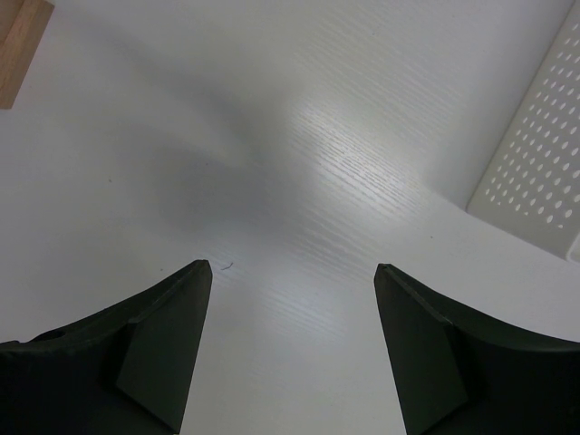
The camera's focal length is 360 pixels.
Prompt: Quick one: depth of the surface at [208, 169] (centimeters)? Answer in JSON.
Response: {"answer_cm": 25.6}

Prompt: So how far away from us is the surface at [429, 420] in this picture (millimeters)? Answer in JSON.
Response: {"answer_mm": 91}

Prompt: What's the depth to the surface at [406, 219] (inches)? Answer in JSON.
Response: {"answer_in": 10.8}

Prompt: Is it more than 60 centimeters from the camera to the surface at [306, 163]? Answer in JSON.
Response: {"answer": false}

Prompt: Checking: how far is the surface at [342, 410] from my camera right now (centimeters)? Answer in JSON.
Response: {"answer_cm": 32.2}

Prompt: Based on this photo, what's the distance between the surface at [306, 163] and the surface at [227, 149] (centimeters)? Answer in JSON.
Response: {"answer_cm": 5.7}

